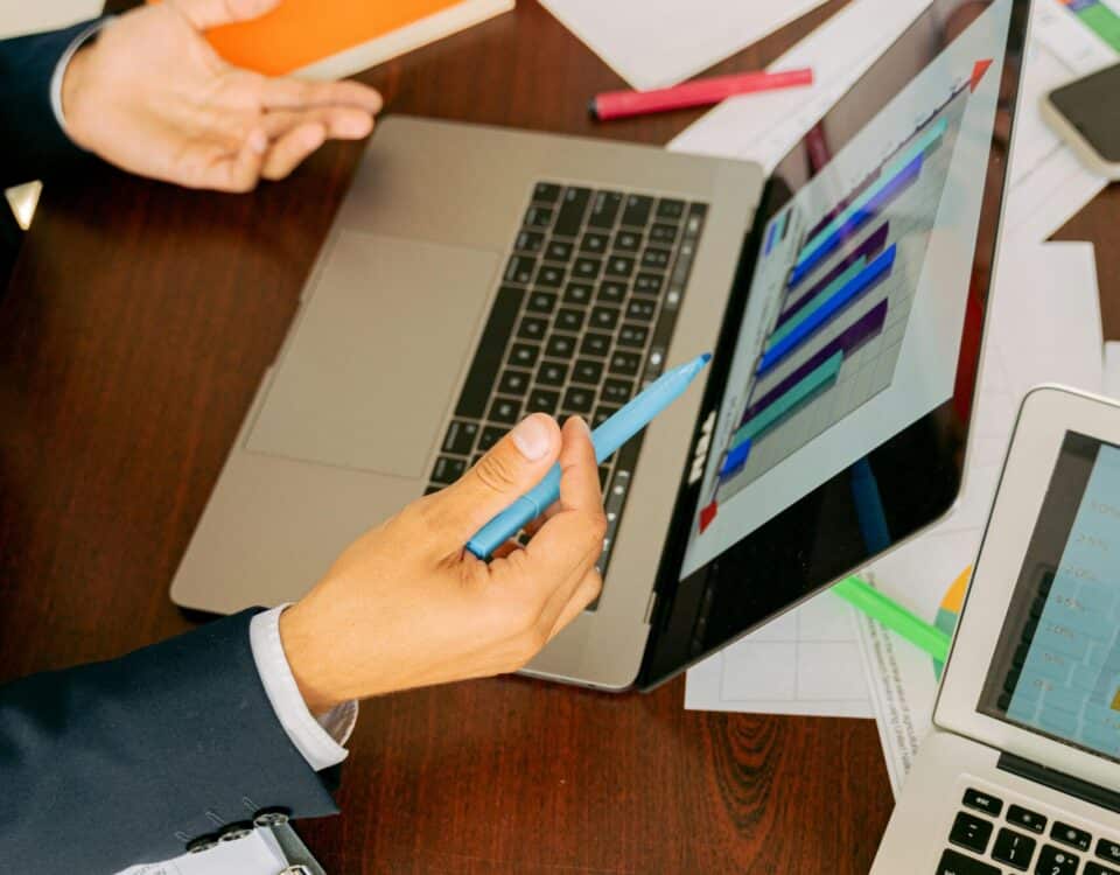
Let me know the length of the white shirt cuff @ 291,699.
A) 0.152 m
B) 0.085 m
B
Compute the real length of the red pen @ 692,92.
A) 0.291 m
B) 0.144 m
B
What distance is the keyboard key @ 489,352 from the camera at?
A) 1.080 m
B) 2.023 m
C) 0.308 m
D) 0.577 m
A
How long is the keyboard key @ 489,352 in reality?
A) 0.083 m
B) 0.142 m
A
